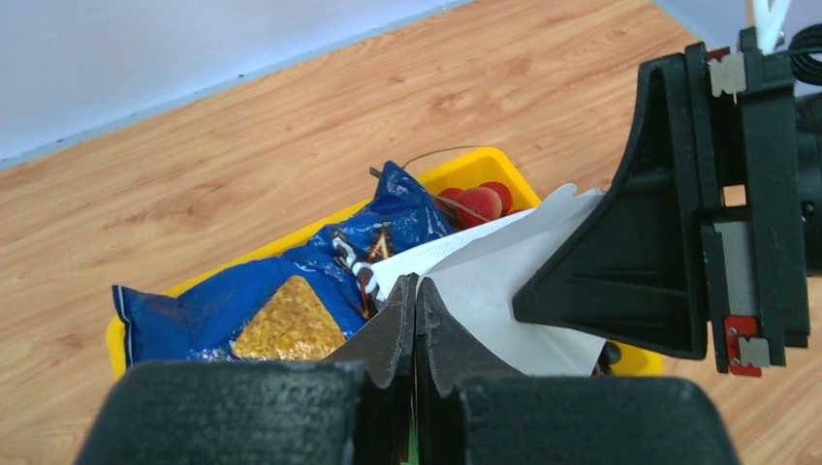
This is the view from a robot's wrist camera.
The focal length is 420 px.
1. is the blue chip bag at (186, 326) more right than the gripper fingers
No.
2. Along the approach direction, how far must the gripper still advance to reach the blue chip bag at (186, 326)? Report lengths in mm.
43 mm.
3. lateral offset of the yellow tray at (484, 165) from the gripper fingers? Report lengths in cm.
6.4 cm right.
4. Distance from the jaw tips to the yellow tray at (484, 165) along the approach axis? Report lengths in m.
0.228 m.
